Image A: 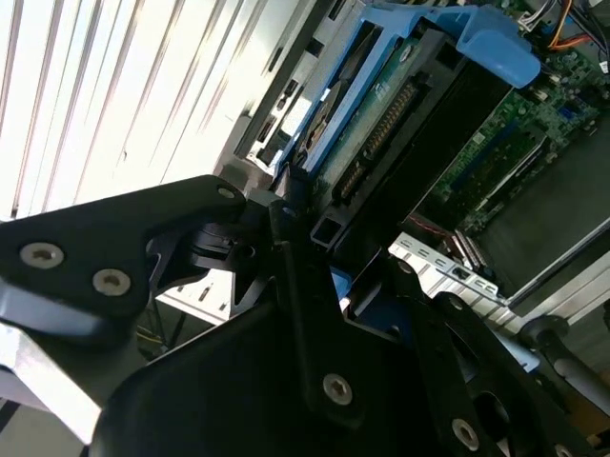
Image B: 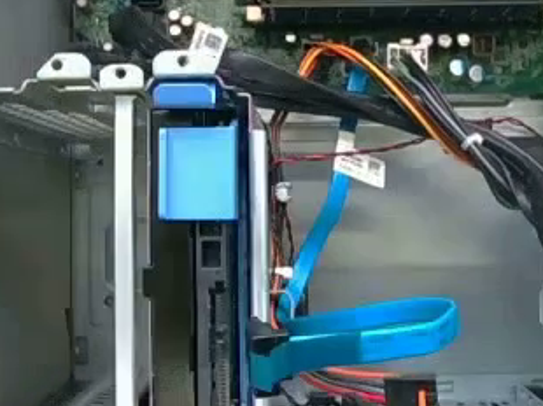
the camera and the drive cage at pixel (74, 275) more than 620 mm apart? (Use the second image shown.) no
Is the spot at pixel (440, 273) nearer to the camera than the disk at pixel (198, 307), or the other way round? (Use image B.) disk at pixel (198, 307)
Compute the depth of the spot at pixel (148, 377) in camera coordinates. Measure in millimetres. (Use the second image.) 204
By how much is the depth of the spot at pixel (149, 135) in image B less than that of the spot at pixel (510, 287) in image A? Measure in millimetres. 220
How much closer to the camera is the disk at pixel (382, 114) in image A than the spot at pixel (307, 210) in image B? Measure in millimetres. 227
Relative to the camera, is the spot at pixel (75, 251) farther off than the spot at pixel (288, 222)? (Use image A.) no
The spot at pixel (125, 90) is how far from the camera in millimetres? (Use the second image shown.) 198
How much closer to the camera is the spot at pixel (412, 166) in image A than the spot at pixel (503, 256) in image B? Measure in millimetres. 236
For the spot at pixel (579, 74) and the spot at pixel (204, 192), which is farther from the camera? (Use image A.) spot at pixel (579, 74)
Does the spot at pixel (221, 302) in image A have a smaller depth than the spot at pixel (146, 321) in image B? no
